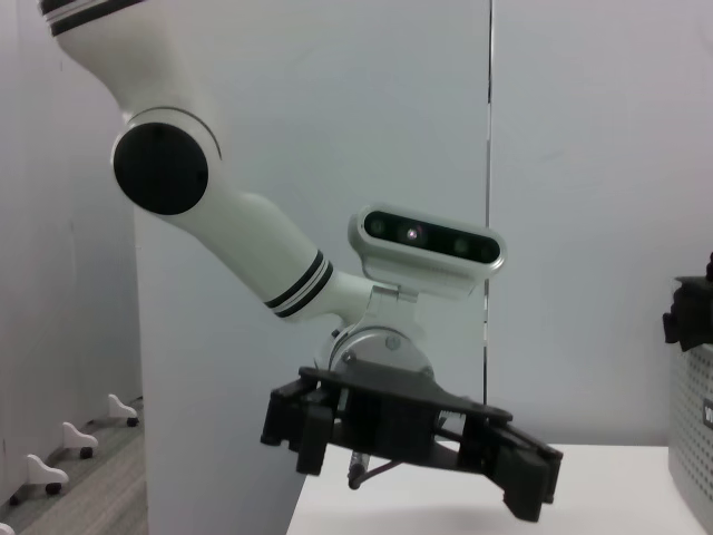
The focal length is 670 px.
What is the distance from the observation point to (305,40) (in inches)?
29.85

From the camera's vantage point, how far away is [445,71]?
75.6 centimetres

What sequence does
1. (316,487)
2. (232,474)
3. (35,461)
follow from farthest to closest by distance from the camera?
(35,461)
(232,474)
(316,487)

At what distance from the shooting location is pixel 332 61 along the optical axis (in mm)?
761

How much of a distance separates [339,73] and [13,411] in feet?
6.794

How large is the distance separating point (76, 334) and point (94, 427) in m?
0.441

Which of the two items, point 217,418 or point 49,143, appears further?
point 49,143

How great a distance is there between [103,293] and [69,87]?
0.864 metres

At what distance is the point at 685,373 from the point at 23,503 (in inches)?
89.60

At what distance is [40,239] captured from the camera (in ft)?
8.321

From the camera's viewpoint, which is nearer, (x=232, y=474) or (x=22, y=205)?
(x=232, y=474)

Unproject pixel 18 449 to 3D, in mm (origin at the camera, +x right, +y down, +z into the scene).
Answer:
(-1187, 620, 2338)

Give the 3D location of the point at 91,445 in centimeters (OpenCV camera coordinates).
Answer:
(-106.7, 69.1, 267.1)

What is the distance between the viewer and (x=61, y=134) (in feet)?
8.886

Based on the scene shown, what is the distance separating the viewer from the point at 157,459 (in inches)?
32.44

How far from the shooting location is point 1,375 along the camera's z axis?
88.25 inches

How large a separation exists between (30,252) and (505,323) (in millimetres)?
2168

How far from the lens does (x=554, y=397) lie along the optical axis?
803 mm

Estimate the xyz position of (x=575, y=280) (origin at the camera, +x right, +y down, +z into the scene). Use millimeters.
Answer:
(244, 13, 784)

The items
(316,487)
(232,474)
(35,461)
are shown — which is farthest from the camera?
(35,461)

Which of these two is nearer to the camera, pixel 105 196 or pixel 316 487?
pixel 316 487

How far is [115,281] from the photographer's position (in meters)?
3.011

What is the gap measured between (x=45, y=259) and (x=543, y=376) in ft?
7.467
